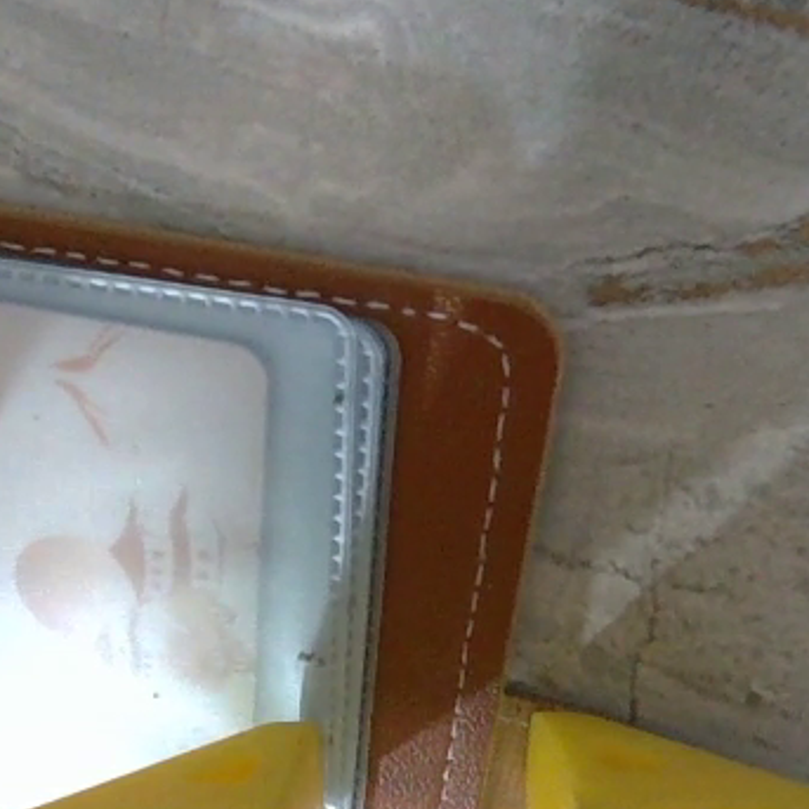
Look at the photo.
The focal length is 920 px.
<question>What two moves in the plane perpendicular to the gripper's axis would put the TCP in line with the leather cover @ x=477, y=380 (cm)? Use signs: + is left and down.</question>
<answer>(-0.4, -4.2)</answer>
